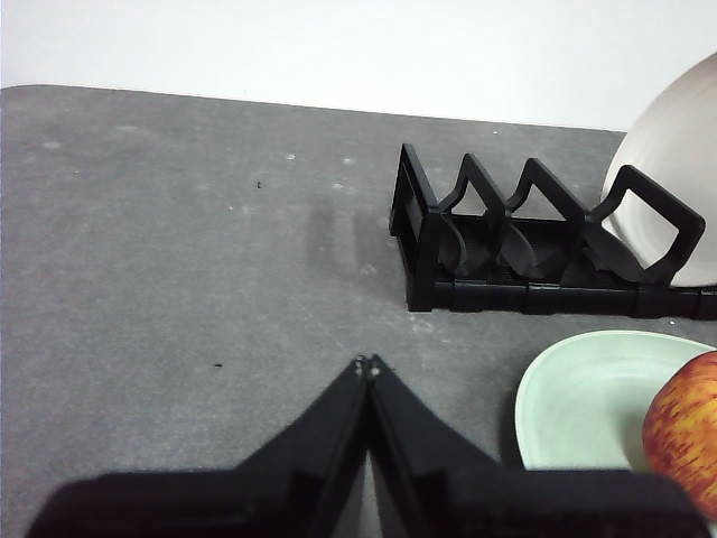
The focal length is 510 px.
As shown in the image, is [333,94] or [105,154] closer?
[105,154]

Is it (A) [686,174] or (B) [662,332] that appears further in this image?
(A) [686,174]

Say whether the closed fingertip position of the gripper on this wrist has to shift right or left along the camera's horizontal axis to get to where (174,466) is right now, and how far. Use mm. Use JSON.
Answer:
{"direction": "left", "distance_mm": 87}

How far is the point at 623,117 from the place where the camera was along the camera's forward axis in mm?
770

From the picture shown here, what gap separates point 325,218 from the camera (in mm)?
444

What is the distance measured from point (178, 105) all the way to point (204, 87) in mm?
61

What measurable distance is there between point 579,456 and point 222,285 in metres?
0.238

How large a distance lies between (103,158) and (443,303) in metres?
0.361

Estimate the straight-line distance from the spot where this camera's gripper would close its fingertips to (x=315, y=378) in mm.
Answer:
159

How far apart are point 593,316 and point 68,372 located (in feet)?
1.095

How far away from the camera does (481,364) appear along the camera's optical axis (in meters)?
0.310

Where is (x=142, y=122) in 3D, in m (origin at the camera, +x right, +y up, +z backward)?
(-0.257, 0.169, -0.588)

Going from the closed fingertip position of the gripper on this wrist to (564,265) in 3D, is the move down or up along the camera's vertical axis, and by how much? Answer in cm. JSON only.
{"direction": "up", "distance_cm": 3.0}

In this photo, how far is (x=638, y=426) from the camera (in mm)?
278

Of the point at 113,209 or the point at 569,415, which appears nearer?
the point at 569,415

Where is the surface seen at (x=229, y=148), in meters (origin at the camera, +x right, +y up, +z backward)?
(-0.149, 0.131, -0.551)

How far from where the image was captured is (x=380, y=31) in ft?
2.206

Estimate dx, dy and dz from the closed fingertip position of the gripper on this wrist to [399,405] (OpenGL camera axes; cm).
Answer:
(0.7, 0.0, 3.3)

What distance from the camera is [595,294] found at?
360 mm

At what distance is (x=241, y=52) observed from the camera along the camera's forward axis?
2.202 ft

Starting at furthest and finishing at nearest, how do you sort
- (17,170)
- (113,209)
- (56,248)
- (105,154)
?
(105,154) > (17,170) > (113,209) > (56,248)

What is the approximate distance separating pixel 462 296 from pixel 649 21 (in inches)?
22.92

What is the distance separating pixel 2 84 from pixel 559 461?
0.783 m

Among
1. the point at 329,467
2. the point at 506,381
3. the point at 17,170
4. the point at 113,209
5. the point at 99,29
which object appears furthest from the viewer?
the point at 99,29

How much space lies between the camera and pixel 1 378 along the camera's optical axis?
0.854 feet

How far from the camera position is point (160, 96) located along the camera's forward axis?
67.3 centimetres

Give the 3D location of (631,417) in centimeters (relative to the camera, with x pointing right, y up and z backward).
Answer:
(14.6, -8.2, -28.2)
